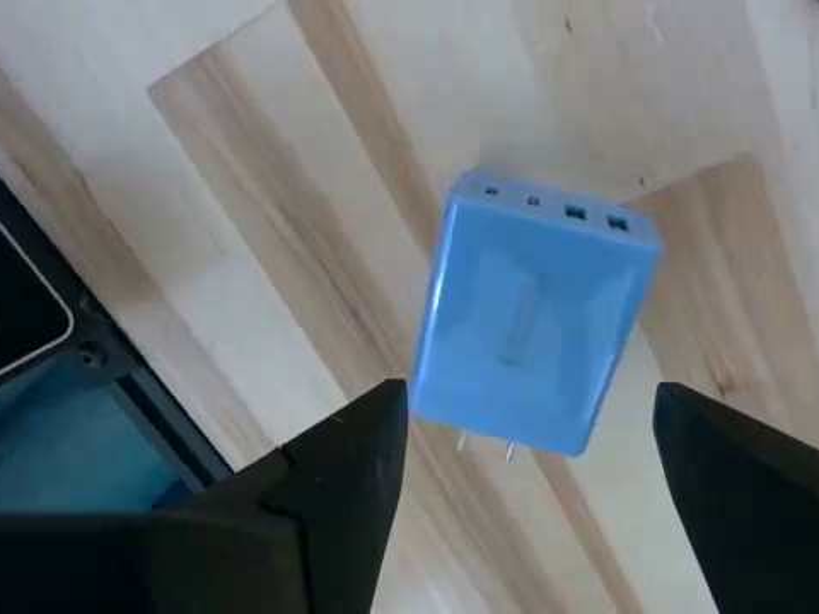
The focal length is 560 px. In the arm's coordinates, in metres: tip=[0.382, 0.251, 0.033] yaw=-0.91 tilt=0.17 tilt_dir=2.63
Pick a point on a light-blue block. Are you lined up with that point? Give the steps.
Light-blue block: pixel (550, 254)
Spot straight below the gripper: (538, 376)
Gap right in the image ≈ 0.001 m
Gap up in the image ≈ 0.028 m
Image right, in the arm's axes = (cos(yaw), sin(yaw)) = (cos(-0.91), sin(-0.91)) = (0.614, -0.790)
Image up, in the arm's axes = (-sin(yaw), cos(yaw)) = (0.790, 0.614)
Move = gap right × image right + gap up × image up = 0.001 × (0.614, -0.790) + 0.028 × (0.790, 0.614) = (0.023, 0.016) m
New position = tip + move = (0.382, 0.251) + (0.023, 0.016) = (0.405, 0.267) m
Length of the move = √(0.023² + 0.016²) = 0.028 m
Lined up (within 0.02 m)? 0.028 ≥ 0.02, so no
